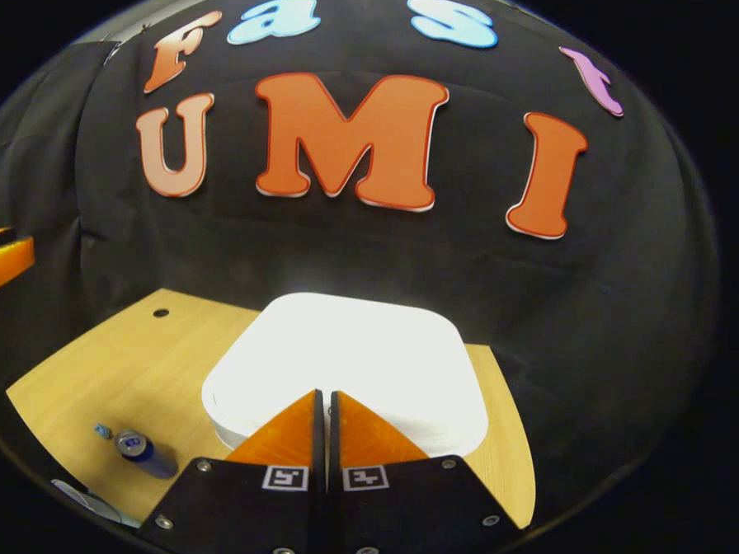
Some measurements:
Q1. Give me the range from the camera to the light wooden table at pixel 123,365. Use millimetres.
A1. 351 mm

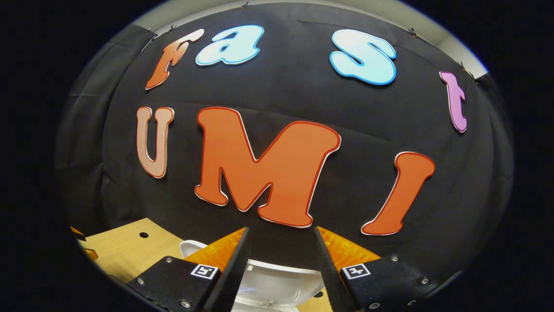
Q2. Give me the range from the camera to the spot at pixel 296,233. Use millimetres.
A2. 349 mm

